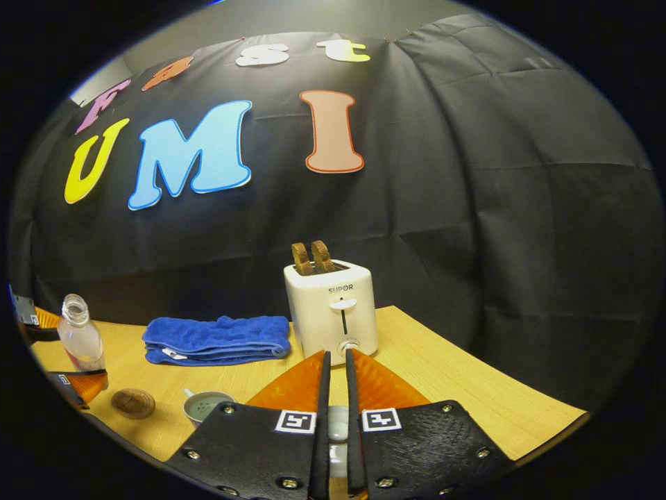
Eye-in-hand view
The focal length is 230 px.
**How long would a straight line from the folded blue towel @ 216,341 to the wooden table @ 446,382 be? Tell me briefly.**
39.3 cm or so.

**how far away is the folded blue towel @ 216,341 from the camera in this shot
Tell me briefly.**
Estimated at 34.6 cm.

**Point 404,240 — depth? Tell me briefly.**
Its depth is about 57.1 cm.

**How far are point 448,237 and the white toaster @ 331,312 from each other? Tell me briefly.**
About 39.3 cm.

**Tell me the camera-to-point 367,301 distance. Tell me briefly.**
Around 31.1 cm.

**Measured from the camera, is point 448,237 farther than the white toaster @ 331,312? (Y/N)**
Y

